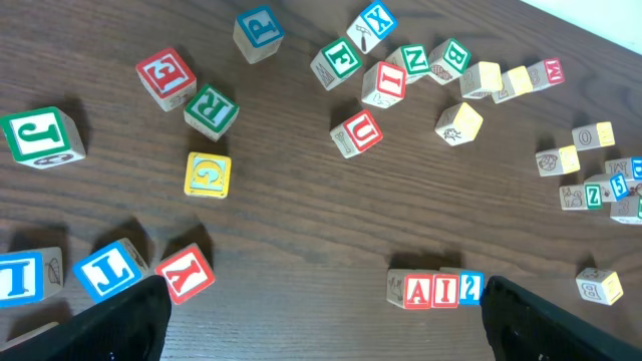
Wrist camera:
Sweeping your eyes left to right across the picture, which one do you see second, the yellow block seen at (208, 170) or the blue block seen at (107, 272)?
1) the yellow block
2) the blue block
1
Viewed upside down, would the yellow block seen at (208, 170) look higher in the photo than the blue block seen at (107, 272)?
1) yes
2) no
2
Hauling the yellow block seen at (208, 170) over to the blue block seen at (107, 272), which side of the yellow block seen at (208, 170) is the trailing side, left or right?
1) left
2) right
2
